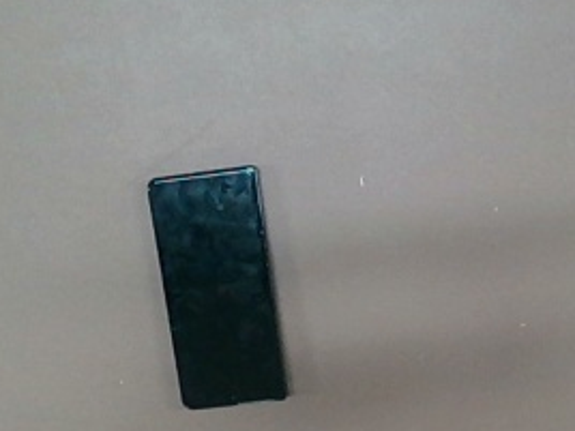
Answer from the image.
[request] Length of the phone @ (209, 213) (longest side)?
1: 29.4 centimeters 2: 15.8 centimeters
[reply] 2: 15.8 centimeters
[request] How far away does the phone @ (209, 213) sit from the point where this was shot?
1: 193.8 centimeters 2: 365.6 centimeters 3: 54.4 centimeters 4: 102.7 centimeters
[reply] 3: 54.4 centimeters
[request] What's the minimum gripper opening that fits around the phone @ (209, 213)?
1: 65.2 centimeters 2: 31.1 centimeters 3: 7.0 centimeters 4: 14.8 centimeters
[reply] 3: 7.0 centimeters
